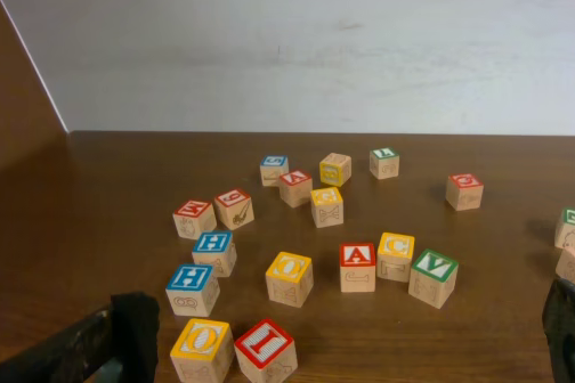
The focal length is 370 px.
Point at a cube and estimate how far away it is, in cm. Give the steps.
Location: (289, 275)
Edge pixels: (283, 302), (295, 255)
Apparent size = sqrt((295 - 283)**2 + (302 - 255)**2) = 49 px
Physical size ~ 4.0 cm
Depth = focal length * physical size / apparent size = 370 * 4.0 / 49 = 30.2 cm
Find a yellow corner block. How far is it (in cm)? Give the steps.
Location: (197, 343)
Edge pixels: (179, 336), (221, 342)
Apparent size = sqrt((221 - 179)**2 + (342 - 336)**2) = 42 px
Physical size ~ 3.0 cm
Depth = focal length * physical size / apparent size = 370 * 3.0 / 42 = 26.4 cm
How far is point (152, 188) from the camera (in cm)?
49.0
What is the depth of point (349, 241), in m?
0.385
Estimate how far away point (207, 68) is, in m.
0.596
